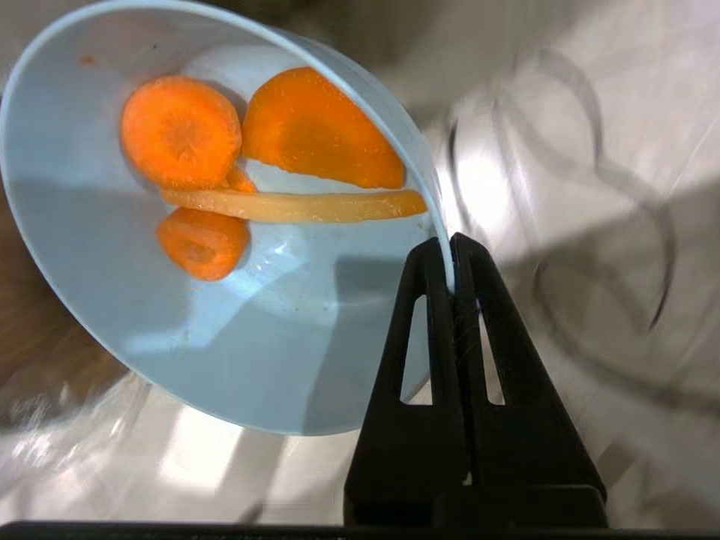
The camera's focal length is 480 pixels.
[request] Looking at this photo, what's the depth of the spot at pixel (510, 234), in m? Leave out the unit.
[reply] 0.648
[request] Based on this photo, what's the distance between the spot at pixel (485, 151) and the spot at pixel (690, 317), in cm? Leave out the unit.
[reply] 39.5
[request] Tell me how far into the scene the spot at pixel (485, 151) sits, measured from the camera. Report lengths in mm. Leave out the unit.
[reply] 641
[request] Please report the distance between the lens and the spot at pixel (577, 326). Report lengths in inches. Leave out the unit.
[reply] 25.8
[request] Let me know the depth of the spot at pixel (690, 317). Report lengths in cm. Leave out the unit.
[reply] 66.7
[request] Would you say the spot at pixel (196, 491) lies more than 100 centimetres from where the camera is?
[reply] nope
